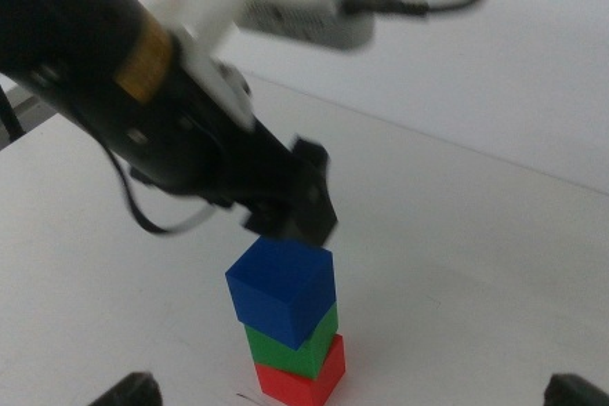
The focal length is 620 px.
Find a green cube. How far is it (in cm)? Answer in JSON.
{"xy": [300, 361], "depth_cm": 43.2}
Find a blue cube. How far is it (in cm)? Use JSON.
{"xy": [282, 283], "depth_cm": 37.3}
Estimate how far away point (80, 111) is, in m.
0.232
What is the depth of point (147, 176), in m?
0.285
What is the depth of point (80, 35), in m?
0.208
